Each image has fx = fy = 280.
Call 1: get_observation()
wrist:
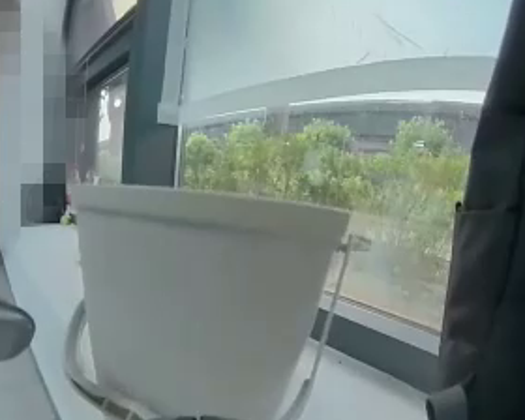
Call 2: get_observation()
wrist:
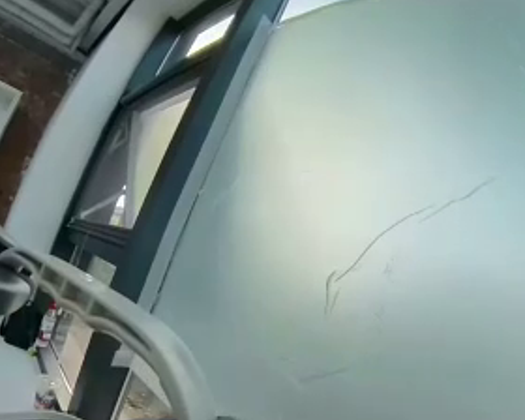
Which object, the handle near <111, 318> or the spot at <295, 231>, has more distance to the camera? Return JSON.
{"value": "spot at <295, 231>"}
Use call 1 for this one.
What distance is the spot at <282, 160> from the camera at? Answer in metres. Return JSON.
{"value_m": 0.54}
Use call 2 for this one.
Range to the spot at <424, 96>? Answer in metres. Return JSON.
{"value_m": 0.54}
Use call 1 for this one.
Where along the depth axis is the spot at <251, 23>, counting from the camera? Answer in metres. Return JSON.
{"value_m": 0.56}
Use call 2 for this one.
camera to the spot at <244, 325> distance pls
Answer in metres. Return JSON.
{"value_m": 0.53}
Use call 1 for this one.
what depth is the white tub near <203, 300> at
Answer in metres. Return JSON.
{"value_m": 0.12}
